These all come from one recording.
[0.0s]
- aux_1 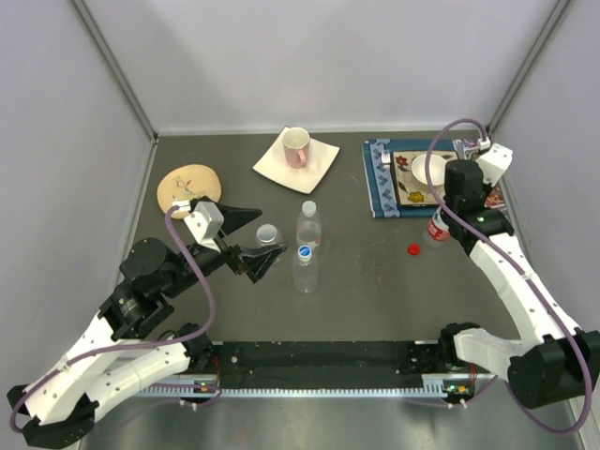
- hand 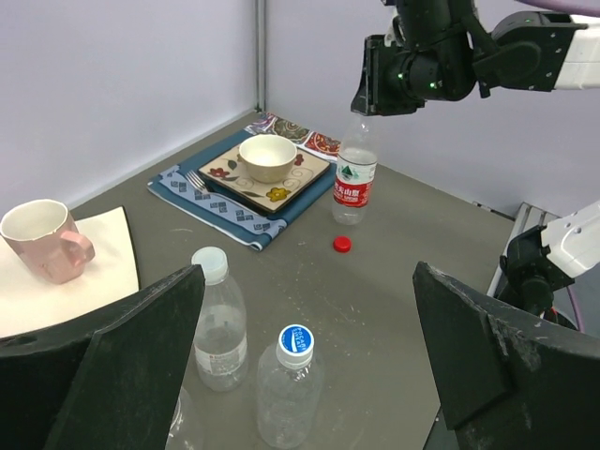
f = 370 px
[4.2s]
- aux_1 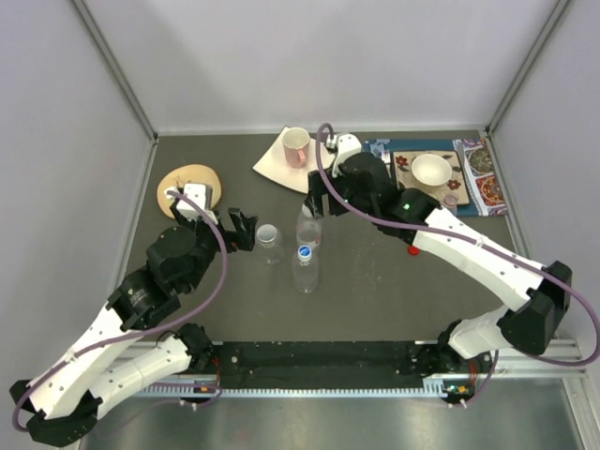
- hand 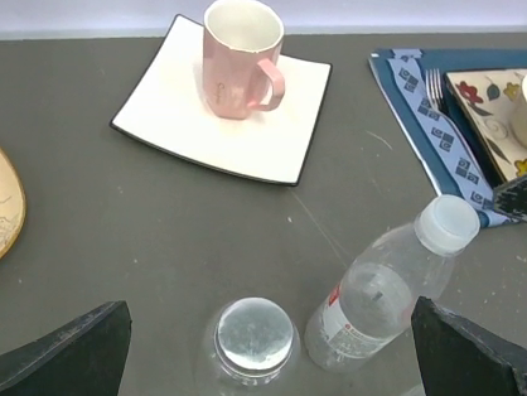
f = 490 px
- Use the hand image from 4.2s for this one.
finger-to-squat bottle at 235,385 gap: 20.5 cm
